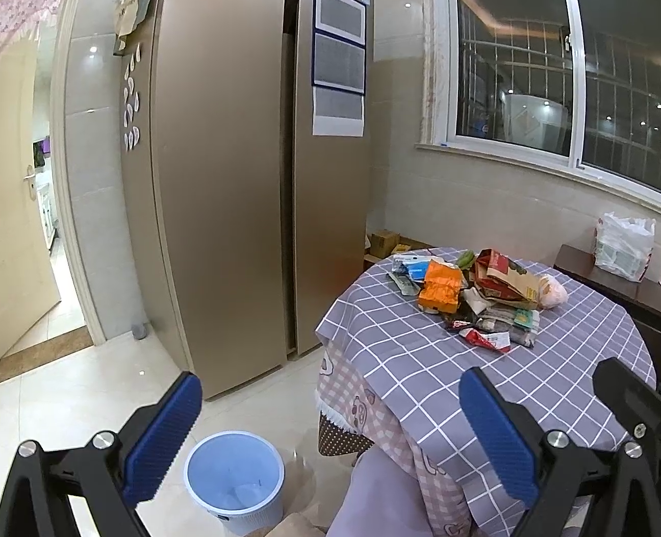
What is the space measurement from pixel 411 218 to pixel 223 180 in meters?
1.129

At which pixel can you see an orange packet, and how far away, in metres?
(440, 286), 0.431 metres

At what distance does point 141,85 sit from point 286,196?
2.140ft

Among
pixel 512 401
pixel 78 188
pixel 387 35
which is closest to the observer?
pixel 512 401

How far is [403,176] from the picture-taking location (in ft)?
5.435

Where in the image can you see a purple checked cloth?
[454, 392]

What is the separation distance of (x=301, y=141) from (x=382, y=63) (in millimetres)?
983

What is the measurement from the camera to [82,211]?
1.125 meters

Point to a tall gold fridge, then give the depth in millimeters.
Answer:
(245, 173), 921 millimeters

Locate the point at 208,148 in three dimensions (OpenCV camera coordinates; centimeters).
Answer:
(-34.7, -34.9, 80.8)

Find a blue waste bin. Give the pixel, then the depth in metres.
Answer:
[235,479], 0.741 metres

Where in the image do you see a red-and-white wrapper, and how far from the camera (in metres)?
(486,338), 0.370 metres

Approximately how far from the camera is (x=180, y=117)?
71.4cm

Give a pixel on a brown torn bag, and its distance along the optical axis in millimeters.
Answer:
(505, 277), 398 millimeters

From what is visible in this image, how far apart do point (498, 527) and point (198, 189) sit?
3.176 ft

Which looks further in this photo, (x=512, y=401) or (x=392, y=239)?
(x=392, y=239)

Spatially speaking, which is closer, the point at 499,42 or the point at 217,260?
the point at 217,260

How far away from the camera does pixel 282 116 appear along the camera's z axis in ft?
3.175

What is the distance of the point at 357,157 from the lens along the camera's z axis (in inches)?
49.49

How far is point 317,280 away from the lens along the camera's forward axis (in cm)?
131.5

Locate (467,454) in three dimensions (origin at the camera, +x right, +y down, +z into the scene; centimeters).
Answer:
(13.1, 17.6, 24.0)

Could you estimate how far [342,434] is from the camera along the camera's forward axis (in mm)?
584

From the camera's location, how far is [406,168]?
162.8 cm
